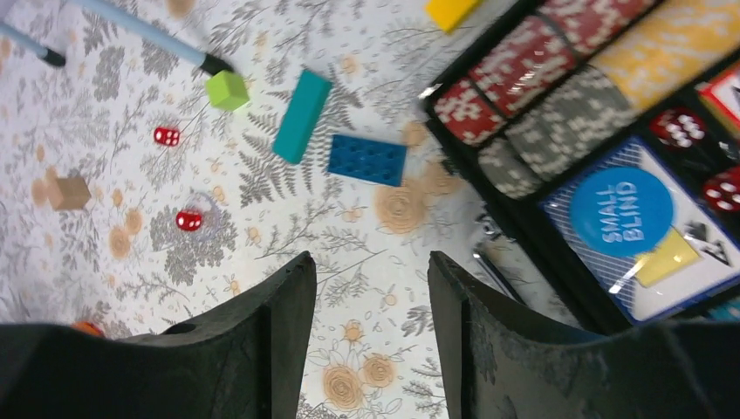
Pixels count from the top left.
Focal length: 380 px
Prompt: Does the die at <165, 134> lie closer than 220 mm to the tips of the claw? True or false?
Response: false

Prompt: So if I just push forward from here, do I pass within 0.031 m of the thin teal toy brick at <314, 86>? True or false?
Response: false

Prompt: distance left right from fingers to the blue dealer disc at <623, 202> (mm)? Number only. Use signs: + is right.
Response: +138

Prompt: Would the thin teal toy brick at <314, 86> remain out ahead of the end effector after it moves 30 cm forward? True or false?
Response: false

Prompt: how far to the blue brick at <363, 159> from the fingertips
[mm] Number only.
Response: 159

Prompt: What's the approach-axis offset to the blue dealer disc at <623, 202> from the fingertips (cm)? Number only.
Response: 5

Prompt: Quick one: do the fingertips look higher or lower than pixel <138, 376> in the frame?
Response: higher

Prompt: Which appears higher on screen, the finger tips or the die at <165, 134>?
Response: the die at <165, 134>

